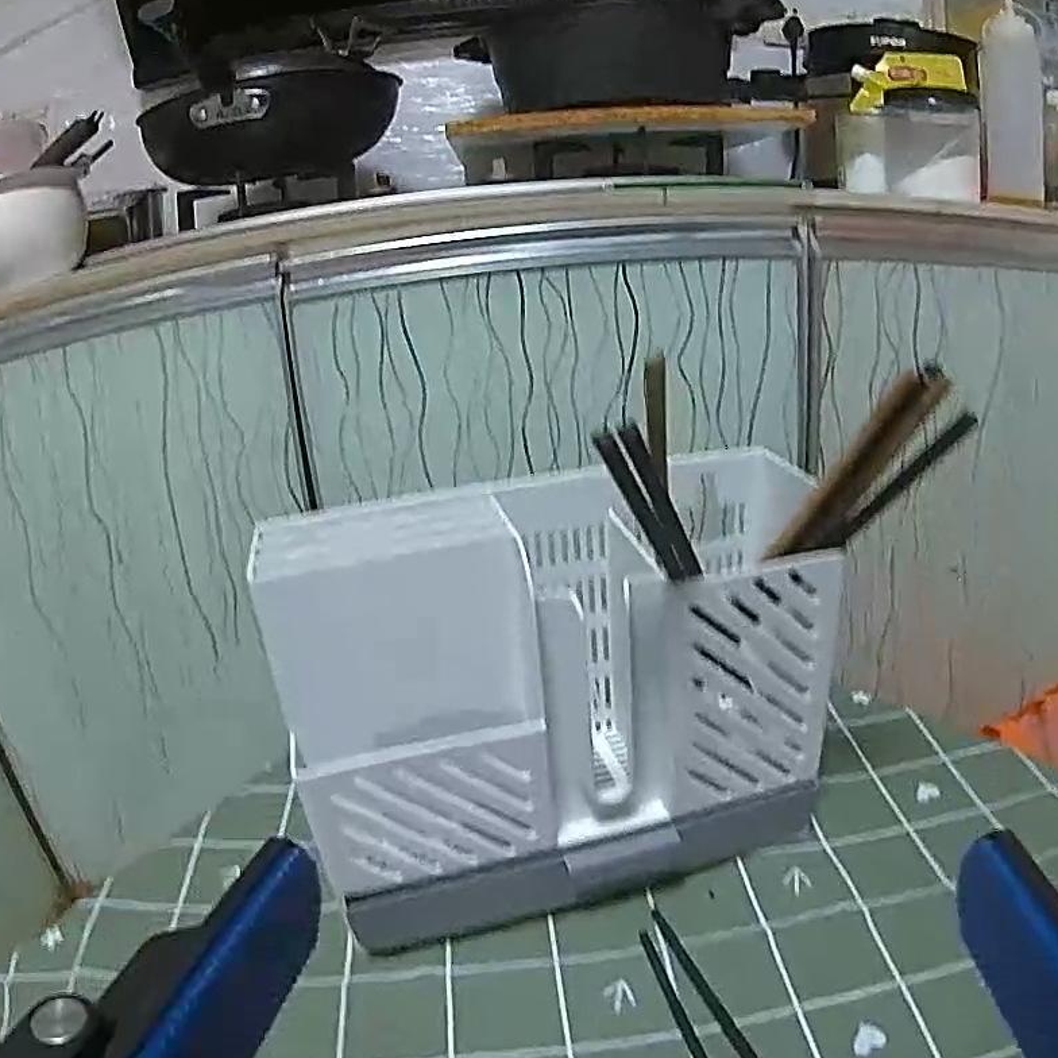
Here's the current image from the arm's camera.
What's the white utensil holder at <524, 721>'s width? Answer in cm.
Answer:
Approximately 23.7 centimeters.
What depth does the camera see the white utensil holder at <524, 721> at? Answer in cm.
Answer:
33.0 centimeters.
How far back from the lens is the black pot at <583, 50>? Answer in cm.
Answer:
Its depth is about 74.1 centimeters.
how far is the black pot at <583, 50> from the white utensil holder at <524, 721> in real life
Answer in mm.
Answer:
Estimated: 779 millimeters.
